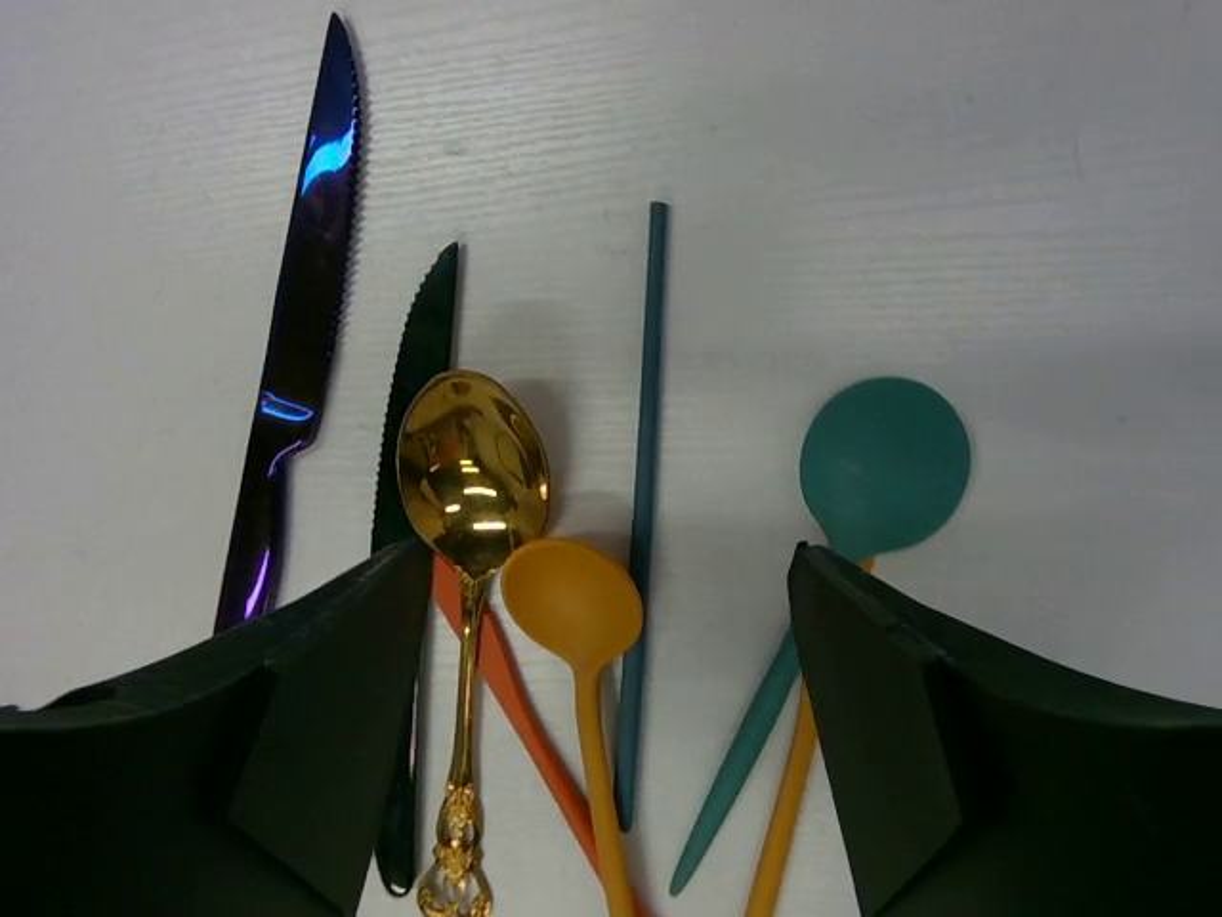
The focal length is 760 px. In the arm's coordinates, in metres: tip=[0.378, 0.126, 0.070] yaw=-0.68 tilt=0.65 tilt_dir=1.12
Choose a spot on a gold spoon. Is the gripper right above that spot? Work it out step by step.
Gold spoon: at (472, 459)
Spot straight below the gripper: (645, 482)
Offset right in the picture ~ -0.039 m
Offset up in the picture ~ 0.012 m
Picture right, in the arm's axes = (cos(yaw), sin(yaw)) = (cos(-0.68), sin(-0.68)) = (0.778, -0.629)
Picture up, in the arm's axes = (-sin(yaw), cos(yaw)) = (0.629, 0.778)
Move = offset right * picture right + offset up * picture up = -0.039 * (0.778, -0.629) + 0.012 * (0.629, 0.778) = (-0.023, 0.034) m
New position = tip + move = (0.378, 0.126) + (-0.023, 0.034) = (0.355, 0.160) m
Distance to move = sqrt((-0.023)**2 + 0.034**2) = 0.041 m
Lined up (within 0.02 m)? 0.041 >= 0.02, so no
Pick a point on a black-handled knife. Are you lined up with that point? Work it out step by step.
Black-handled knife: at (308, 310)
Spot straight below the gripper: (645, 482)
Offset right in the picture ~ -0.095 m
Offset up in the picture ~ 0.048 m
Picture right, in the arm's axes = (cos(yaw), sin(yaw)) = (cos(-0.68), sin(-0.68)) = (0.778, -0.629)
Picture up, in the arm's axes = (-sin(yaw), cos(yaw)) = (0.629, 0.778)
Move = offset right * picture right + offset up * picture up = -0.095 * (0.778, -0.629) + 0.048 * (0.629, 0.778) = (-0.044, 0.097) m
New position = tip + move = (0.378, 0.126) + (-0.044, 0.097) = (0.334, 0.223) m
Distance to move = sqrt((-0.044)**2 + 0.097**2) = 0.107 m
Lined up (within 0.02 m)? 0.107 >= 0.02, so no
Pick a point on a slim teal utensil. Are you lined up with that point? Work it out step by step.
Slim teal utensil: at (884, 467)
Spot straight below the gripper: (645, 482)
Offset right in the picture ~ 0.061 m
Offset up in the picture ~ 0.008 m
Picture right, in the arm's axes = (cos(yaw), sin(yaw)) = (cos(-0.68), sin(-0.68)) = (0.778, -0.629)
Picture up, in the arm's axes = (-sin(yaw), cos(yaw)) = (0.629, 0.778)
Move = offset right * picture right + offset up * picture up = 0.061 * (0.778, -0.629) + 0.008 * (0.629, 0.778) = (0.052, -0.032) m
New position = tip + move = (0.378, 0.126) + (0.052, -0.032) = (0.430, 0.094) m
Distance to move = sqrt(0.052**2 + (-0.032)**2) = 0.061 m
Lined up (within 0.02 m)? 0.061 >= 0.02, so no
